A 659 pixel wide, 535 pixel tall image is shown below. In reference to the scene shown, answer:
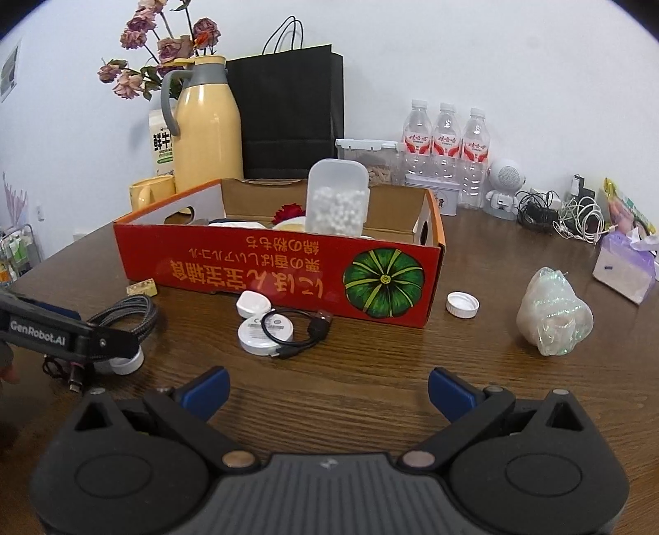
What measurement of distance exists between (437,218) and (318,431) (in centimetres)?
19.9

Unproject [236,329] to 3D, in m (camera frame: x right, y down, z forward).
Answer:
(-0.073, 0.025, 0.231)

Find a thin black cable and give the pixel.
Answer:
(265,329)

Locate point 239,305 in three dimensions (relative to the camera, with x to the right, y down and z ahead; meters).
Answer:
(-0.072, 0.006, 0.235)

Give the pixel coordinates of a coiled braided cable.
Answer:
(126, 311)

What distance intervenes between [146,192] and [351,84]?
0.481m

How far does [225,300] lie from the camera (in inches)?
10.47

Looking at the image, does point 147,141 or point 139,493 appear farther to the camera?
point 147,141

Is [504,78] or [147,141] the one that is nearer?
[504,78]

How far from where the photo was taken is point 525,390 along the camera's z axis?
0.173 meters

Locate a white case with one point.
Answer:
(253, 304)

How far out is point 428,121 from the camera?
1.790 feet

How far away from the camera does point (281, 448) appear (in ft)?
0.478

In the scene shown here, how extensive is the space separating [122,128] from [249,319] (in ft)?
3.199

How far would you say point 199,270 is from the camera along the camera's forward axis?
0.850 ft

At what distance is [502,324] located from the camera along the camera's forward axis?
0.240 metres

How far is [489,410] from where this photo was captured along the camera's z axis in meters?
0.073

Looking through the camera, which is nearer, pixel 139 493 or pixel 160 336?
pixel 139 493

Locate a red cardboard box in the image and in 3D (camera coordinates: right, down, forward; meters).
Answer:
(288, 271), at (-0.032, -0.020, 0.236)

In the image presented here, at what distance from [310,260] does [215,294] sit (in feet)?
0.356

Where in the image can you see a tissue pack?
(624, 267)

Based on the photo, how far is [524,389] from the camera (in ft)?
0.569

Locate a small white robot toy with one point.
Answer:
(504, 189)
